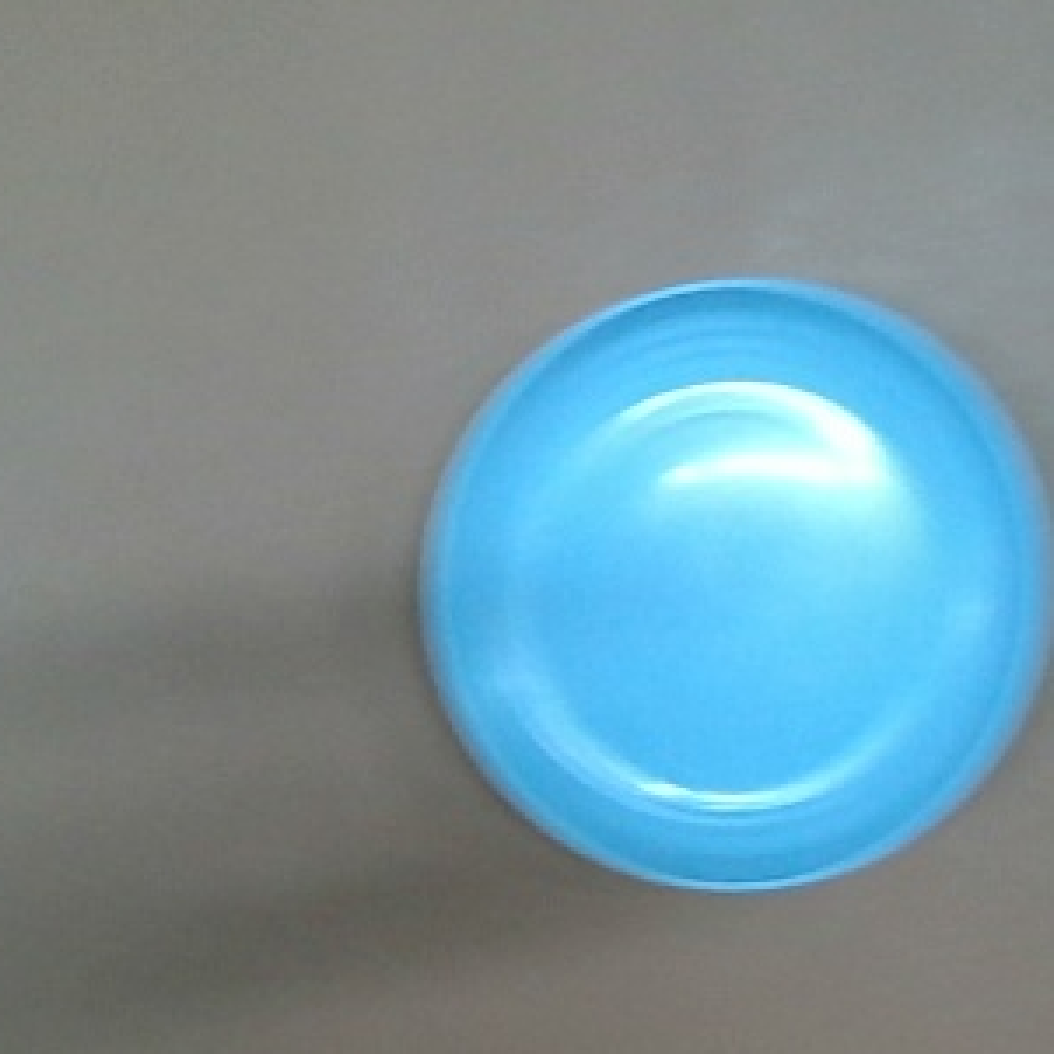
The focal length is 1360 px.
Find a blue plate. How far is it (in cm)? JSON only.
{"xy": [740, 569], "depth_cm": 45.3}
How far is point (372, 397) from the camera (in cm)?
44.6
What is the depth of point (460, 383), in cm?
44.5
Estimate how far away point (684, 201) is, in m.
0.435
